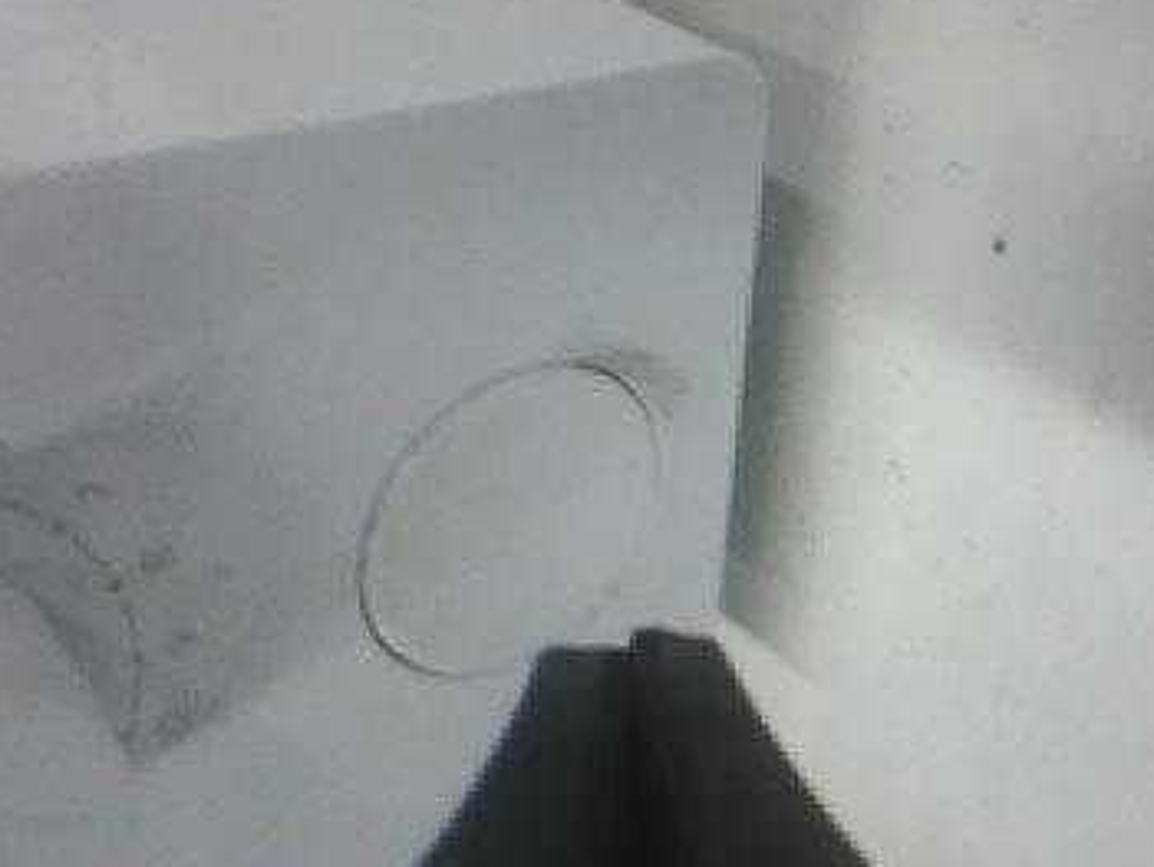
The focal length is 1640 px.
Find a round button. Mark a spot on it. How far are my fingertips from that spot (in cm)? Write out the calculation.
Where the fingertips would meet: at (621, 762), depth ~ 12.0 cm
Round button: at (512, 515), depth ~ 16.2 cm
Forward = object depth - fingertip depth = 16.2 - 12.0 = 4.2 cm
Right of the fingertips ~ -1.1 cm
Down from the fingertips ~ -1.3 cm
Total distance = sqrt(forward**2 + right**2 + down**2) = sqrt(4.2**2 + (-1.1)**2 + (-1.3)**2) = 4.5 cm
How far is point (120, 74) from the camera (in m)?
0.142
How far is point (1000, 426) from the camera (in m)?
0.171
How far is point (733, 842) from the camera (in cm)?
8.7
